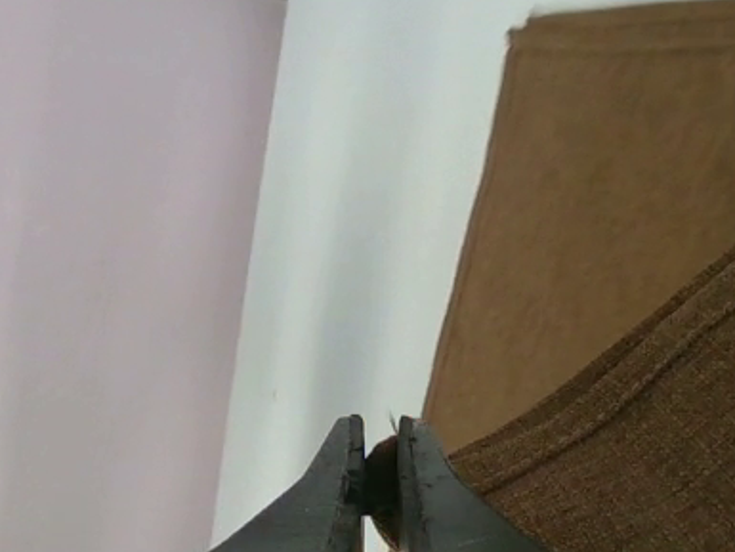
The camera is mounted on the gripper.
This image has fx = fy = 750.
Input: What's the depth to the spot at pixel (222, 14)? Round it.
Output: Around 71 centimetres.
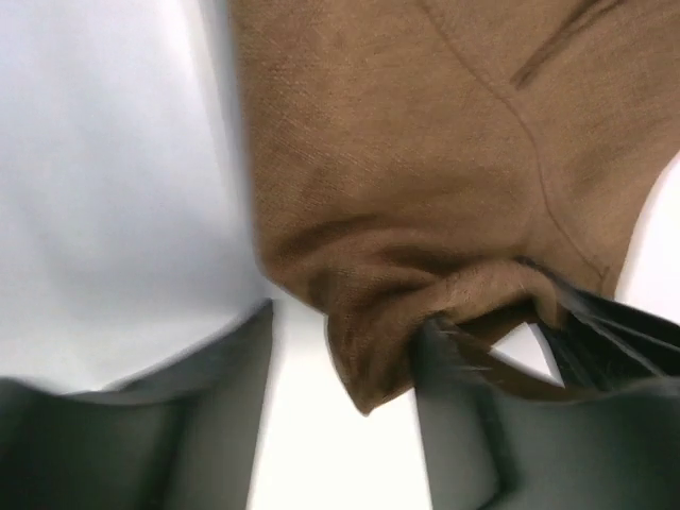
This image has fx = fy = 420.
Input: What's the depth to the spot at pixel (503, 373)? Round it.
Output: Around 8 centimetres.
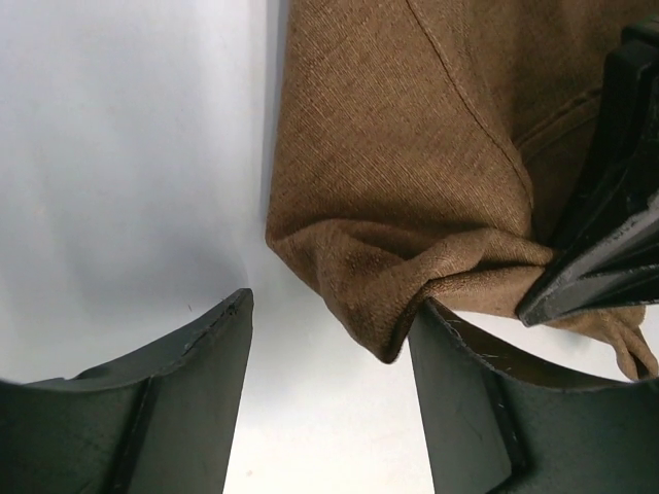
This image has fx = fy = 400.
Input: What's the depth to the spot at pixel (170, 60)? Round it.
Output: Around 13 centimetres.
